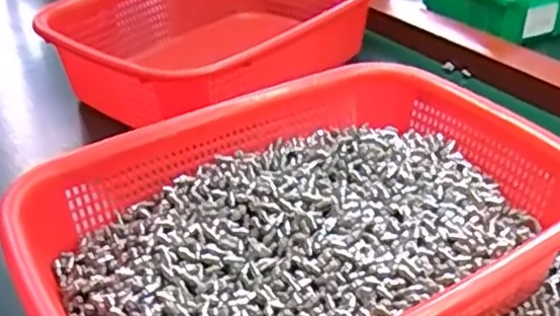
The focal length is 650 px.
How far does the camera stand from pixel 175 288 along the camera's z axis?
1.038ft

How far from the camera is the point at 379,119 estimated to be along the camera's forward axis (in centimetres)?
45.7

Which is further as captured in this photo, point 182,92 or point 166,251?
point 182,92

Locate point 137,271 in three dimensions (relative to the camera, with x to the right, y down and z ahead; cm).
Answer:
(-7.2, 5.8, 32.3)

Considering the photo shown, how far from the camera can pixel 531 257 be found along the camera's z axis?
290mm

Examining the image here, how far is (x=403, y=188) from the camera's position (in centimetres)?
38.1

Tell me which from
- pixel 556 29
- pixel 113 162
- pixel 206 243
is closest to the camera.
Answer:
pixel 206 243

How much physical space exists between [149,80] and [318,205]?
16.3 cm

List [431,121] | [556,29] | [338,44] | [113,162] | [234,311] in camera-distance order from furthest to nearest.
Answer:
[556,29]
[338,44]
[431,121]
[113,162]
[234,311]

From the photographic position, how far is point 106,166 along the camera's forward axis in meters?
0.381

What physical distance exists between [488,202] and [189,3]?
0.415m

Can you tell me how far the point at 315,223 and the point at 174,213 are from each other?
0.266ft

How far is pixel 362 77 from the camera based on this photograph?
1.464 feet

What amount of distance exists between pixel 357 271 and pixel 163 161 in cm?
14.5

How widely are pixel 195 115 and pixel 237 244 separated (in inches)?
3.75

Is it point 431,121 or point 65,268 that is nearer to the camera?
point 65,268

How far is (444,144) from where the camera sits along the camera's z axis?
16.72 inches

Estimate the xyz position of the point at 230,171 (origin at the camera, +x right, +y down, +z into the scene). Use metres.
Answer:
(-0.030, 0.009, 0.398)

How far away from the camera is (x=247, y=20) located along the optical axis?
2.378 ft

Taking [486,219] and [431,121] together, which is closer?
[486,219]

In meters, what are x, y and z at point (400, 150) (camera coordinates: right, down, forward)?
(0.077, -0.004, 0.416)

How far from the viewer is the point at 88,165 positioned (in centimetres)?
37.2

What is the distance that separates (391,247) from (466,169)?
0.315 feet
